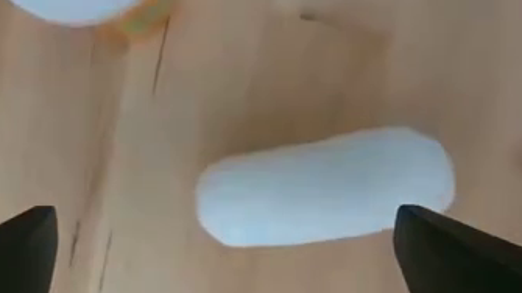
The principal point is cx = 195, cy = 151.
1. Tell me the x, y, z offset in m from the gripper's fingertips to the small white oblong bottle, along camera axes x right, y down, z forward.
0.036, -0.005, 0.075
